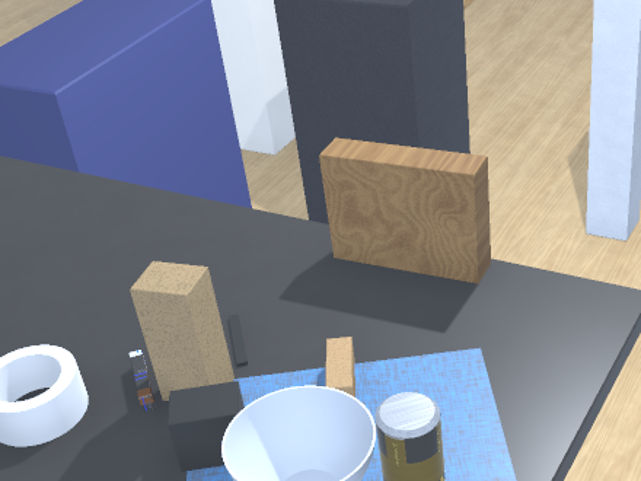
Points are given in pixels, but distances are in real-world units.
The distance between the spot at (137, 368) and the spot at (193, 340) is 12.0 centimetres.
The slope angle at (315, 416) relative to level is 64 deg.
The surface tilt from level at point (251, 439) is 65 deg.
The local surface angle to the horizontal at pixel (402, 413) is 0 deg.
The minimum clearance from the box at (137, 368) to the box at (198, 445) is 6.0 centimetres.
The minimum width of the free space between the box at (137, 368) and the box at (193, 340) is 0.9 centimetres.
